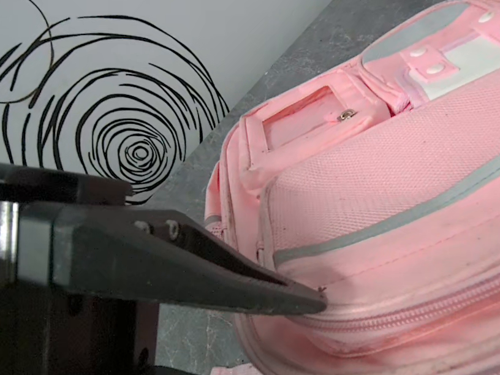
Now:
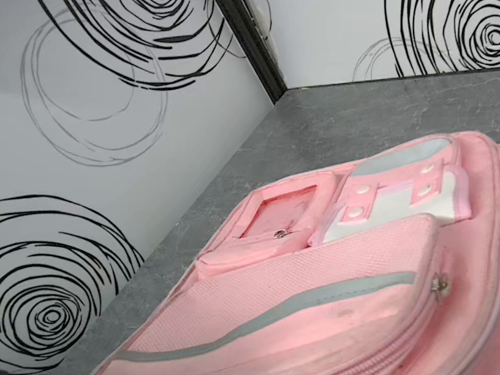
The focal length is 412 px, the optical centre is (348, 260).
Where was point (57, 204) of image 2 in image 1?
[147, 31]
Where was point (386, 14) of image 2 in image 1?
out of view
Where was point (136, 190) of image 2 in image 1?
[226, 28]
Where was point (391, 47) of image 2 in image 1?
out of view
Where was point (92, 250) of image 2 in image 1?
[179, 89]
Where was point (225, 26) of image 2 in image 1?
out of view
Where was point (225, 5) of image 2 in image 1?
out of view
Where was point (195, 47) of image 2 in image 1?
out of view
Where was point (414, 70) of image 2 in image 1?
out of view
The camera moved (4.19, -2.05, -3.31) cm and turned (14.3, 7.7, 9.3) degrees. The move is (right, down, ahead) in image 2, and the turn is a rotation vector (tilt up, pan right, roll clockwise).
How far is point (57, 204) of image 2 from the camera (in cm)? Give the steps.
Match in image 1: (147, 31)
Lens distortion: small, but non-square pixels can throw off triangulation
Depth by eye ~ 57.9 cm
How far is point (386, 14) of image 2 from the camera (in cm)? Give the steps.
Match in image 1: out of view, so can't triangulate
Depth by eye ~ 62.7 cm
